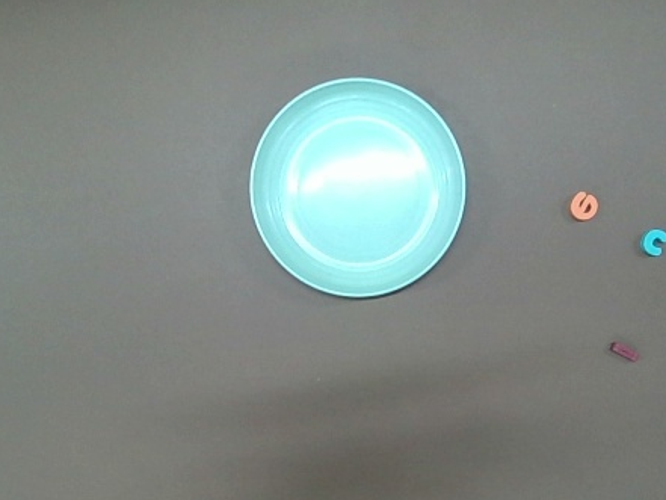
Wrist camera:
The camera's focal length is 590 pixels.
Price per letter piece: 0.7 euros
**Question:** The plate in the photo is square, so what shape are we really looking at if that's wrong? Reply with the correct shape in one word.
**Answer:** Round

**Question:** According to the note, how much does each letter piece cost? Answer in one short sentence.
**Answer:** Each letter piece costs 0.7 euros.

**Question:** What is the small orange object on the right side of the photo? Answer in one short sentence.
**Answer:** It looks like a small letter or number piece.

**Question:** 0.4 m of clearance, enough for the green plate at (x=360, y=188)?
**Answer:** Yes

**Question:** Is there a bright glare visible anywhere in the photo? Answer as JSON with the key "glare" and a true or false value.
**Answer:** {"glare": true}

